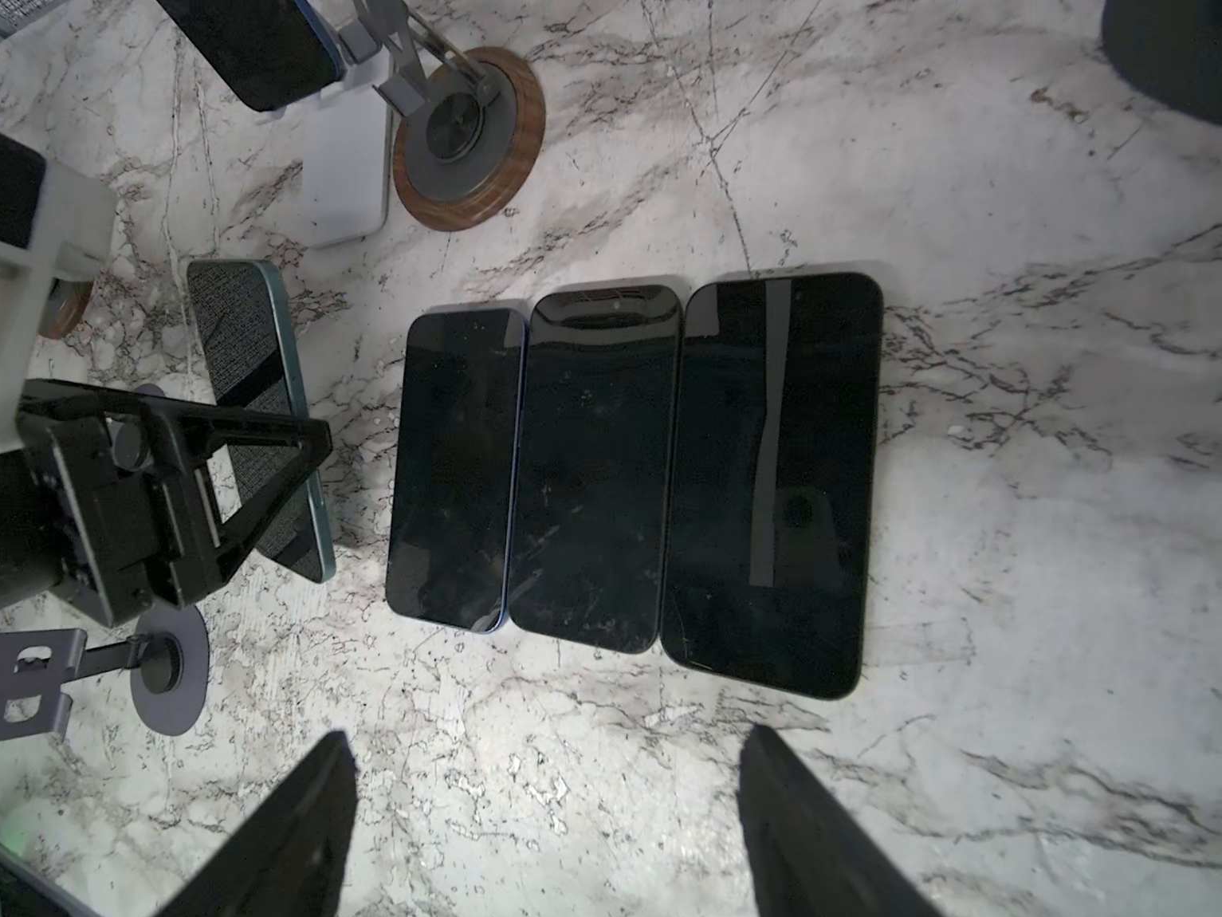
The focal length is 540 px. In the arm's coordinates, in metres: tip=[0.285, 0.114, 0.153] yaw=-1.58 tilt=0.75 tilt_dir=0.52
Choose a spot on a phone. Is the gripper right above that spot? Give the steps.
Phone: at (455, 460)
Going straight down, the gripper lands at: (671, 645)
Offset right in the picture ≈ -0.102 m
Offset up in the picture ≈ 0.076 m
Picture right, in the arm's axes = (cos(yaw), sin(yaw)) = (cos(-1.58), sin(-1.58)) = (-0.009, -1.000)
Picture up, in the arm's axes = (-sin(yaw), cos(yaw)) = (1.000, -0.009)
Move = offset right * picture right + offset up * picture up = -0.102 * (-0.009, -1.000) + 0.076 * (1.000, -0.009) = (0.077, 0.101) m
Target = tip + move = (0.285, 0.114) + (0.077, 0.101) = (0.362, 0.215) m
Distance to move = sqrt(0.077^2 + 0.101^2) = 0.127 m
Lined up (within 0.02 m)? 0.127 >= 0.02, so no
